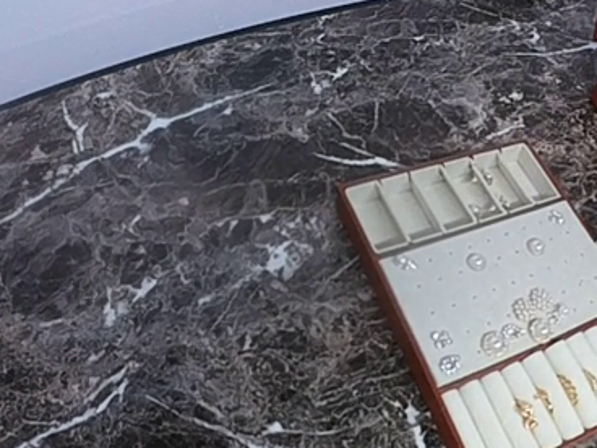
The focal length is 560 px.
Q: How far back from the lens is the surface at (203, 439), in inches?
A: 11.7 inches
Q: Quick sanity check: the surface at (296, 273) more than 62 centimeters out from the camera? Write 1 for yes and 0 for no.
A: 0
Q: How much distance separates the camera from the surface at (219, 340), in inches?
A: 13.1 inches
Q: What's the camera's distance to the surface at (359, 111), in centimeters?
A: 44.5 centimeters
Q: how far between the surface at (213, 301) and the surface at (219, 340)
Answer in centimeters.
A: 2.7 centimeters
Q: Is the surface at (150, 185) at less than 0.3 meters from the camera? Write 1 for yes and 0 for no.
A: 0
